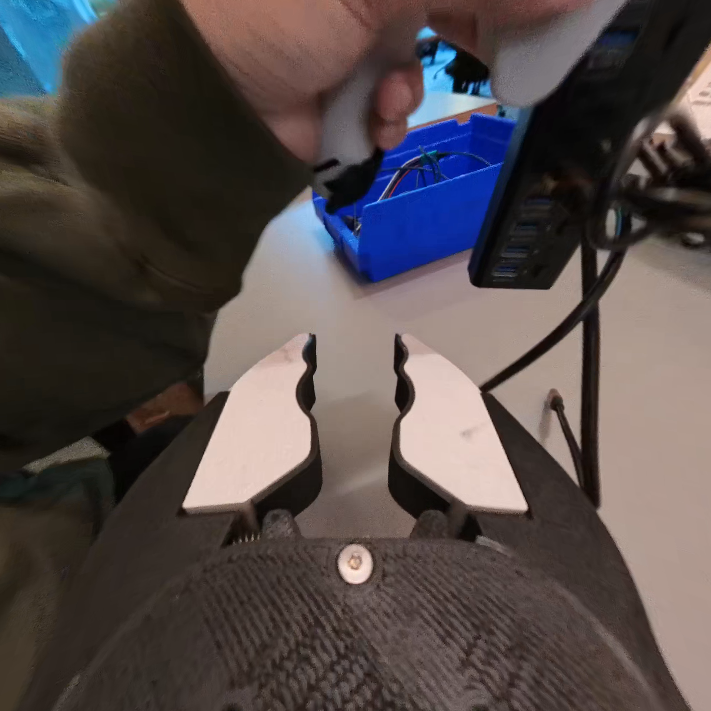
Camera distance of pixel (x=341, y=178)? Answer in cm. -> Roughly 14.0 cm.
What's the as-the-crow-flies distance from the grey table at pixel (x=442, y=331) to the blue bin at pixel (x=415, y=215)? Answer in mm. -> Roughly 135 mm.
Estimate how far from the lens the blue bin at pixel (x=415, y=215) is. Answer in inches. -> Roughly 13.2 in.
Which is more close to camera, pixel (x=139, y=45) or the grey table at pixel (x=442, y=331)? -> Pixel (x=139, y=45).
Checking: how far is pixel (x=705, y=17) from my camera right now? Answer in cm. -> Roughly 9.2 cm.
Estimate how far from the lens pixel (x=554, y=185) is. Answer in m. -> Roughly 0.135 m.
